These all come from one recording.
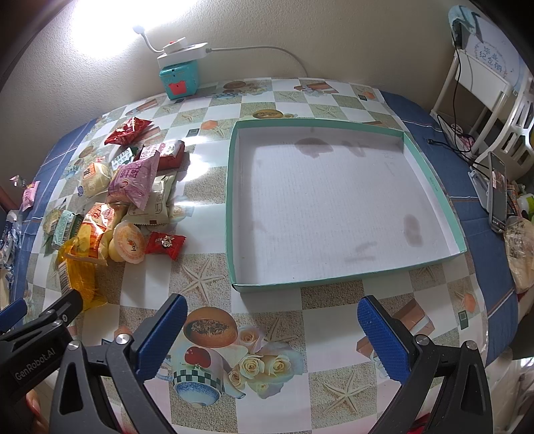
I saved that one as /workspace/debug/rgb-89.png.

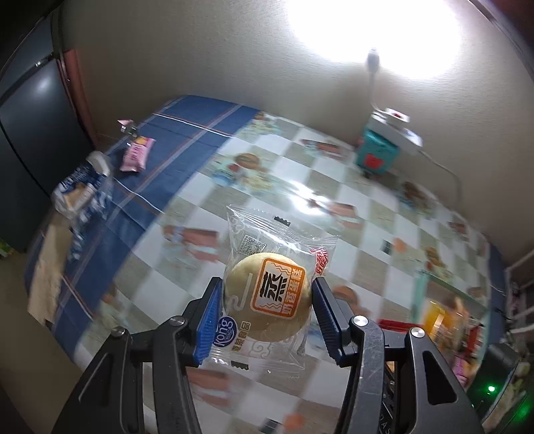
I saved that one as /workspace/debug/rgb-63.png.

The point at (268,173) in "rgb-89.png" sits 250 mm from the camera.
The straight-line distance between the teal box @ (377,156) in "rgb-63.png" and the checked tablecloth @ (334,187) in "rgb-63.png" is 126 mm.
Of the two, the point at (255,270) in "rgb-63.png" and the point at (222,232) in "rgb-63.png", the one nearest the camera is the point at (255,270) in "rgb-63.png".
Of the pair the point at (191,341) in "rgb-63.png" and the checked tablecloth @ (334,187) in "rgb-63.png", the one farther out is the checked tablecloth @ (334,187) in "rgb-63.png".
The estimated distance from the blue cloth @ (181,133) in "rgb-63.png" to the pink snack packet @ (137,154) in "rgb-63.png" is 123 mm.
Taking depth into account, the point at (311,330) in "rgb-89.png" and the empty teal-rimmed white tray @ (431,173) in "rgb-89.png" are 281 mm apart.
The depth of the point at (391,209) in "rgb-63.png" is 360 mm.
